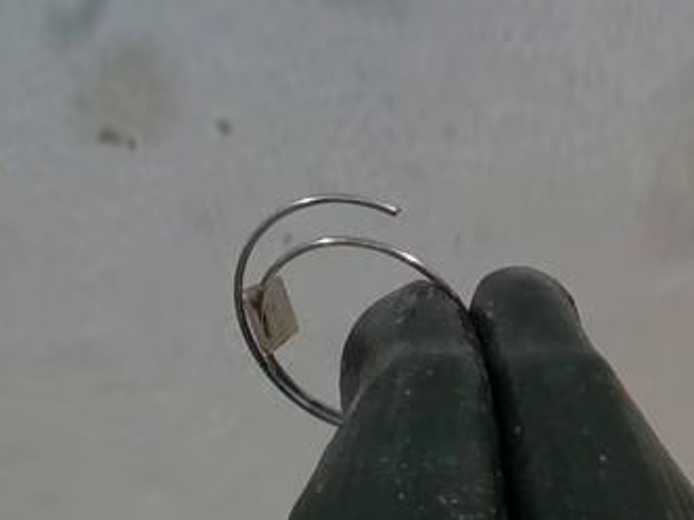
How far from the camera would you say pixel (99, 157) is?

198 millimetres

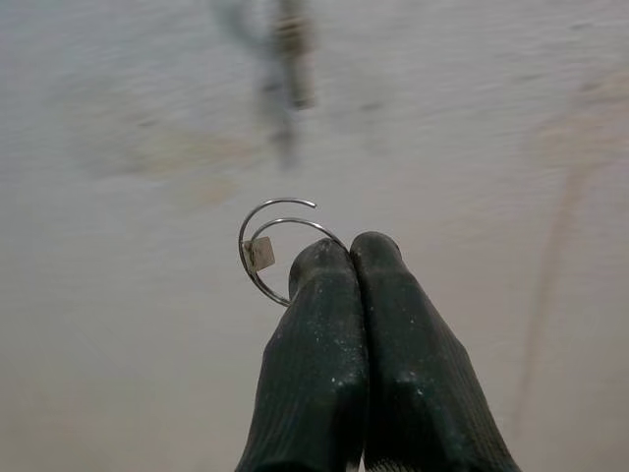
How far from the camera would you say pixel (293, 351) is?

61 millimetres

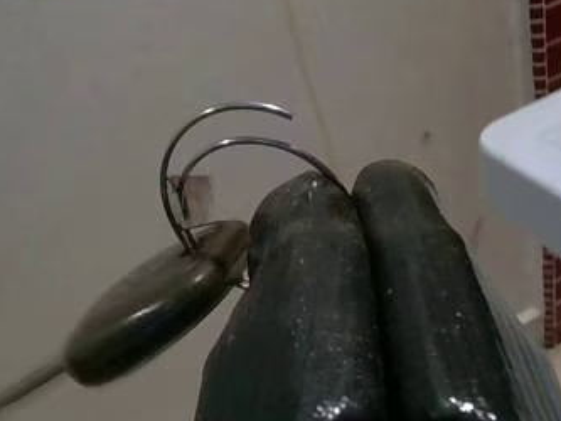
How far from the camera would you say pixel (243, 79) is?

764 millimetres

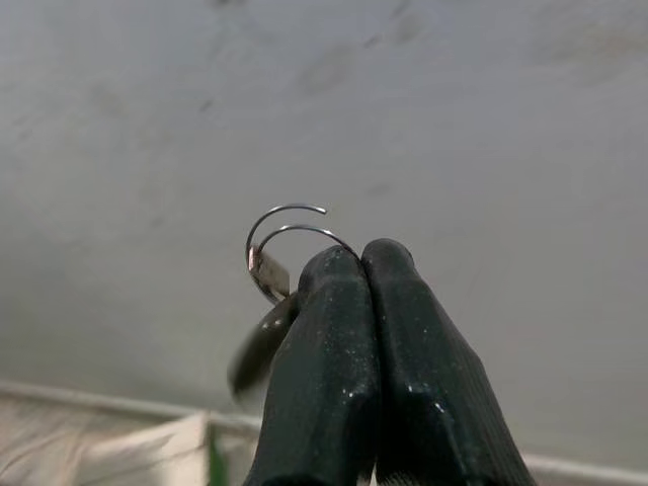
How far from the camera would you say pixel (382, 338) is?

66 millimetres

